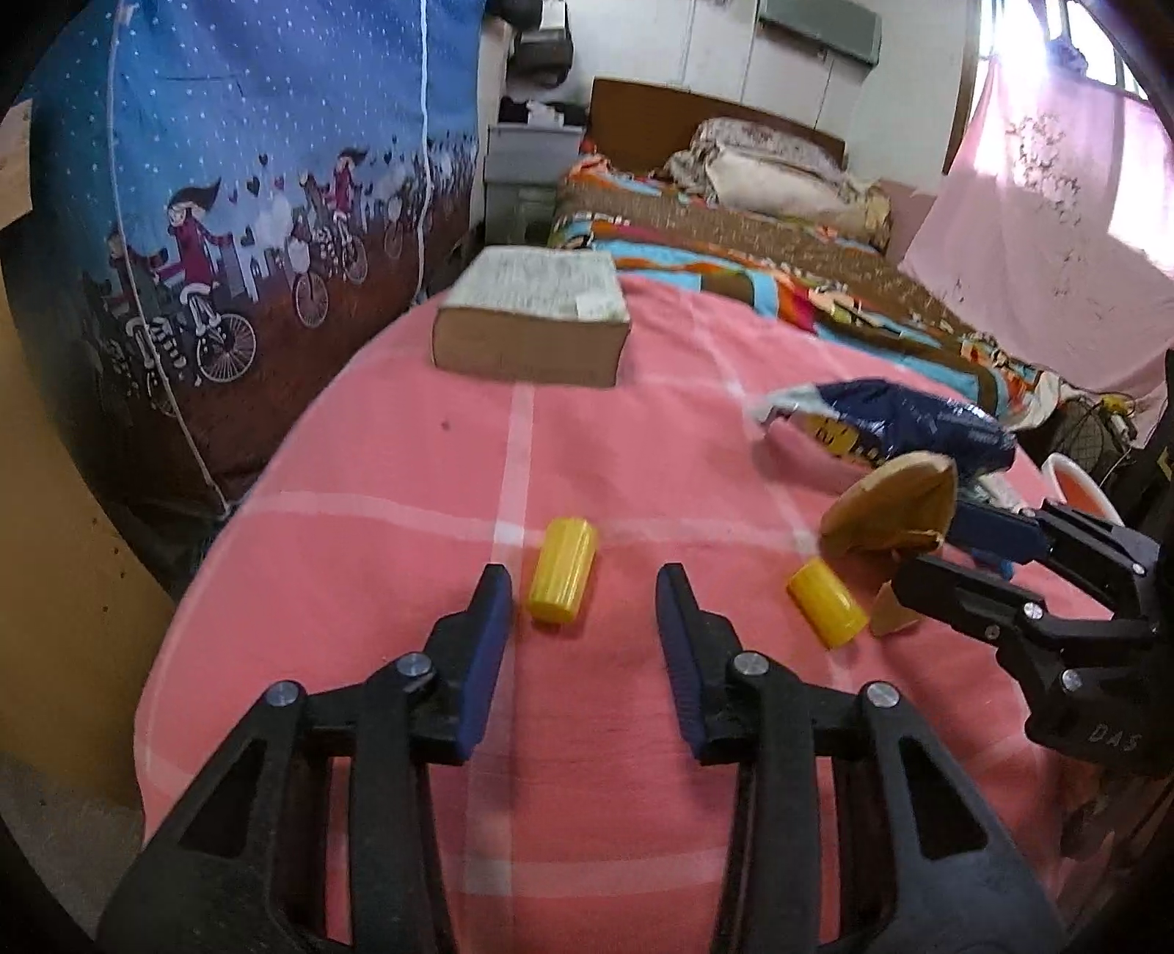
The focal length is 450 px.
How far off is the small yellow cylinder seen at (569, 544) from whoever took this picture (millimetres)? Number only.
125

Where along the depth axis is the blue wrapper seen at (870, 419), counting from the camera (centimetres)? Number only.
15.7

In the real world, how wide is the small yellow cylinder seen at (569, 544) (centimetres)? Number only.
1.5

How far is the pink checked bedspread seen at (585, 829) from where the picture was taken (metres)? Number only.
0.077

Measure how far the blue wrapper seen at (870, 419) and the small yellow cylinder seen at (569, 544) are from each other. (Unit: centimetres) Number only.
13.4

